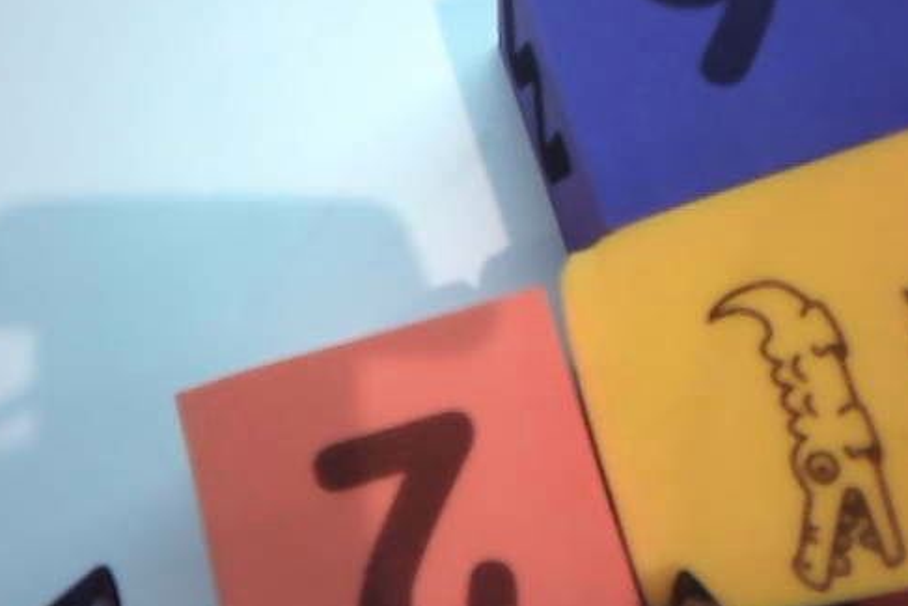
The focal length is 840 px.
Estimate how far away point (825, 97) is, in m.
0.112
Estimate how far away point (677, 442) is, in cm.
10.6
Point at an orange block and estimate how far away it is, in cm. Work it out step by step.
Location: (416, 545)
Endpoints: (219, 597), (603, 487)
Span in pixels = sqrt((603 - 219)**2 + (597 - 487)**2) = 399 px
Actual span ~ 4.9 cm
Depth = focal length * actual span / span in pixels = 840 * 4.9 / 399 = 10.3 cm
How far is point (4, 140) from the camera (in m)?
0.170
